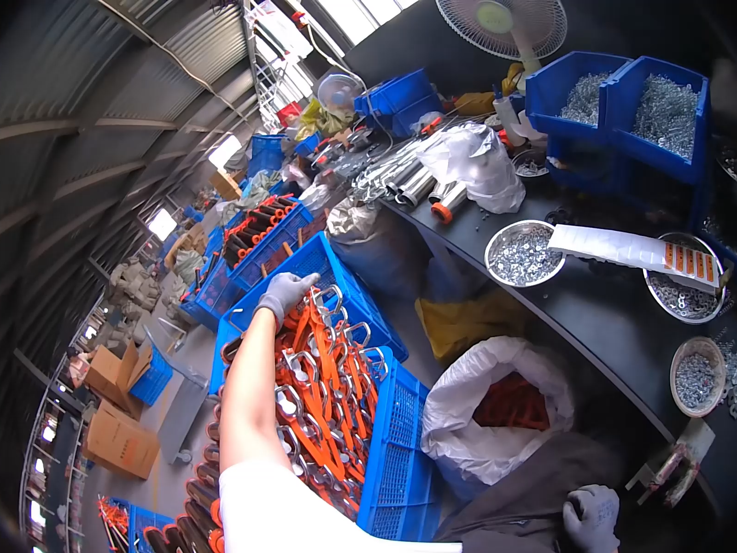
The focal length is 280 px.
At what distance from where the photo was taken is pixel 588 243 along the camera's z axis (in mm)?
387

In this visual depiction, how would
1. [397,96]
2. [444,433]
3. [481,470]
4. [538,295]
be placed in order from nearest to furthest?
[538,295]
[481,470]
[444,433]
[397,96]

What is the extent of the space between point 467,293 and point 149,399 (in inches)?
137.97

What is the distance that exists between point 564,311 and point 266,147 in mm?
4242

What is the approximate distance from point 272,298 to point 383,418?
1.175 feet

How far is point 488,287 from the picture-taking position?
1.08m

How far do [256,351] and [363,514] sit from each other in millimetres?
410

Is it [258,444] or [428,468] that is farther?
[428,468]

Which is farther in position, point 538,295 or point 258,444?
point 538,295

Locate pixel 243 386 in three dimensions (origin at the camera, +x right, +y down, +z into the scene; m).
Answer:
(-0.152, 0.134, 0.301)

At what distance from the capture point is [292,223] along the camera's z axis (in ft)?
6.33

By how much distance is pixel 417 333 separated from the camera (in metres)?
1.27

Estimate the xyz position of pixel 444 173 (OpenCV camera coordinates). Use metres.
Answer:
(0.177, -0.240, 0.613)

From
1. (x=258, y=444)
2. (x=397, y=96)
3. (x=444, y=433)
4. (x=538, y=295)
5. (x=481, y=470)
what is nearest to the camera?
(x=258, y=444)

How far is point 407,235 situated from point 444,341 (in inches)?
20.86

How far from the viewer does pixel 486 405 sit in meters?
0.74

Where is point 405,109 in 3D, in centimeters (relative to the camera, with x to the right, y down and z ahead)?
(19.2, -84.7, 124.4)

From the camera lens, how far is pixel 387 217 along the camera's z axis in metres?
1.22

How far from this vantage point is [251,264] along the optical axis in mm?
1868

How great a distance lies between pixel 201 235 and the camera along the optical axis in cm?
331.4

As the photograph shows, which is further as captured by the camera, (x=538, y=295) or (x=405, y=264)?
(x=405, y=264)

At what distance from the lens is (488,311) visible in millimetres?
997

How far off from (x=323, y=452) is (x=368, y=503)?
0.18 m
